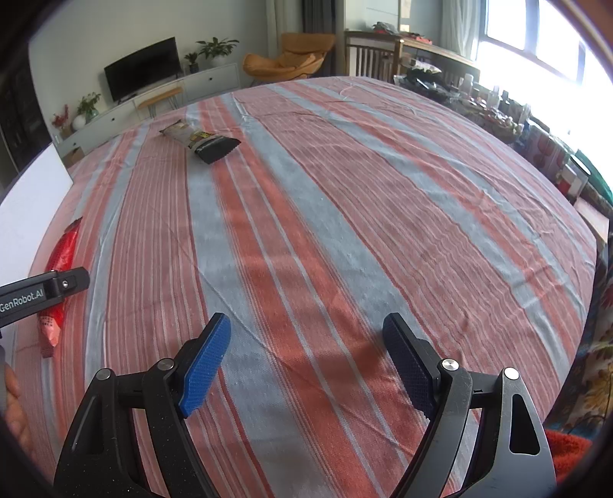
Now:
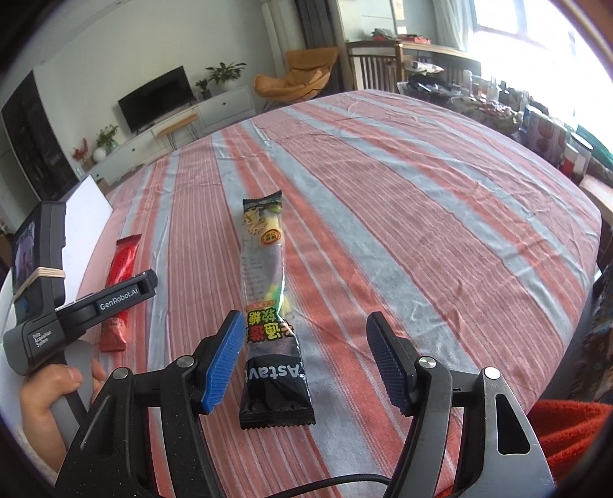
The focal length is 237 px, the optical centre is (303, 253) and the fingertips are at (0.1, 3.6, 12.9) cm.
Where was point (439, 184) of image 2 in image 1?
[442, 186]
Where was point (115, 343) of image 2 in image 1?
[47, 348]
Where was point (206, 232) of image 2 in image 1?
[158, 220]
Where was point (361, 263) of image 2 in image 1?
[346, 280]
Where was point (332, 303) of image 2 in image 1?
[305, 333]
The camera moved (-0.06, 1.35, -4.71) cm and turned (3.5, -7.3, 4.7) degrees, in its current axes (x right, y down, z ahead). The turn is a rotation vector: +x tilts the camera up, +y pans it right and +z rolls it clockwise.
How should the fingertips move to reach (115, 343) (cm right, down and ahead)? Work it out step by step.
In image 1: (47, 348)
Lens distortion: too large to triangulate
Depth by eye ≈ 15.3 cm
Right of the camera ≈ -17.2 cm
Down from the camera ≈ 8.3 cm
From the fingertips = (right, down, depth) − fingertips = (-17.2, 8.3, 15.3) − (0.1, 3.6, 12.9) = (-17.3, 4.7, 2.4) cm
Between the fingers? no
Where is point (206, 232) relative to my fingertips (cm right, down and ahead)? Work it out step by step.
In image 1: (158, 220)
Lens distortion: too large to triangulate
Depth by eye ≈ 24.2 cm
Right of the camera ≈ -10.5 cm
Down from the camera ≈ -2.2 cm
From the fingertips = (right, down, depth) − fingertips = (-10.5, -2.2, 24.2) − (0.1, 3.6, 12.9) = (-10.6, -5.8, 11.3) cm
Between the fingers? no
